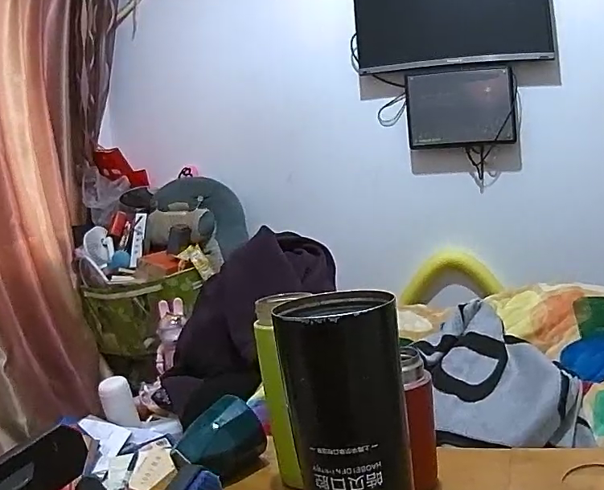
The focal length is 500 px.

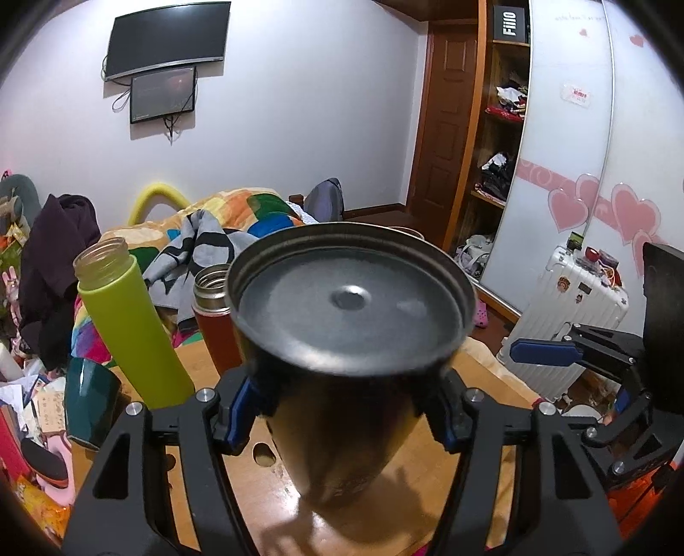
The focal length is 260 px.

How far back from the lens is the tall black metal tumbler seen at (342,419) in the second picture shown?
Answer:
It's 0.06 m away.
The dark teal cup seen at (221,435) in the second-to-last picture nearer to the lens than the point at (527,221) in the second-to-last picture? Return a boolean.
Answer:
true
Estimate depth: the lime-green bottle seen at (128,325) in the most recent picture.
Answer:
It's about 0.15 m away.
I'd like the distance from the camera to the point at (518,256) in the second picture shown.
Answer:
It's 1.18 m away.
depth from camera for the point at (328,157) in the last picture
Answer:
I'd estimate 1.87 m.
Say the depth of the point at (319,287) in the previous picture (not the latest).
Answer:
1.27 m, roughly.
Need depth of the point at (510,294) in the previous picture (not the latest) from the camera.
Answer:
I'd estimate 1.19 m.
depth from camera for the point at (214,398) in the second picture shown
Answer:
It's roughly 0.07 m from the lens.
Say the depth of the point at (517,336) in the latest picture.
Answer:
0.84 m, roughly.
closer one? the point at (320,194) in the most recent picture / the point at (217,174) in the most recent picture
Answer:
That's the point at (217,174) in the most recent picture.
